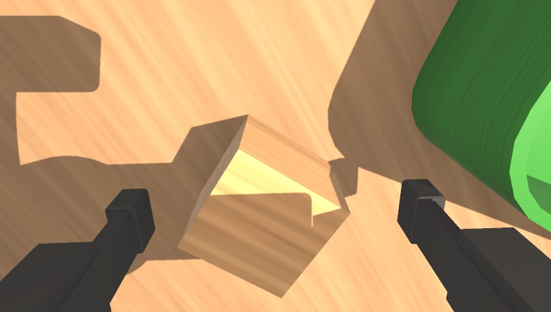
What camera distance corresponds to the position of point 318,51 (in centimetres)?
14.8

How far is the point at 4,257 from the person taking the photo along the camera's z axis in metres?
0.19

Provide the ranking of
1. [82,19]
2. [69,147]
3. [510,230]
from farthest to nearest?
[69,147] > [82,19] > [510,230]

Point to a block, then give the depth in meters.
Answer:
(266,209), 0.123 meters

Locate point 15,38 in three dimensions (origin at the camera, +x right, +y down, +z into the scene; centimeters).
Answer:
(-11.2, -5.1, 14.6)

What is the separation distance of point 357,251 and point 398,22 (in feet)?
0.39

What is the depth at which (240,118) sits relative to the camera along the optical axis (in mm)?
159

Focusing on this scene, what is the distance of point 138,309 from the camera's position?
0.661 feet

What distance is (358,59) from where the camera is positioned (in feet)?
0.49

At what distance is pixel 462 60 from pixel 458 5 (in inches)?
1.31

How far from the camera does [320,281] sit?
0.19 meters

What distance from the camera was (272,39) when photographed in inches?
5.75

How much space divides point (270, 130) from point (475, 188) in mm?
109

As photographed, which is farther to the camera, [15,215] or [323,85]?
[15,215]

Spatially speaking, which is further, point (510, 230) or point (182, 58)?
point (182, 58)

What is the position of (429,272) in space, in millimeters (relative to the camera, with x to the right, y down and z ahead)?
(87, 66, 192)

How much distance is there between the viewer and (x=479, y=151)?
105 mm

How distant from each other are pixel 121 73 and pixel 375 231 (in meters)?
0.15
